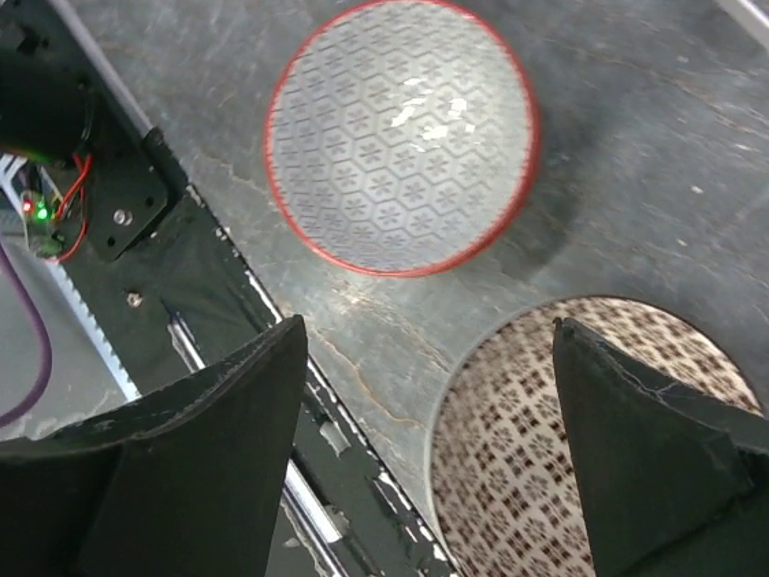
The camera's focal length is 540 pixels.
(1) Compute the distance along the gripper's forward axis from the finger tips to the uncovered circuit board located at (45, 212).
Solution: 0.181 m from the fingertips.
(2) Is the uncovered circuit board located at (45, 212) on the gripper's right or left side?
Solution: I'd say left.
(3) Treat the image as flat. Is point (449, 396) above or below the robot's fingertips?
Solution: In the image, point (449, 396) is below the robot's fingertips.
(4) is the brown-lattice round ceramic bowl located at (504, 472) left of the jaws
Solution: Nope
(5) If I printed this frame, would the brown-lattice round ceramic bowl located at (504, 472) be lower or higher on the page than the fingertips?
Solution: In the frame, the brown-lattice round ceramic bowl located at (504, 472) appears lower than the fingertips.
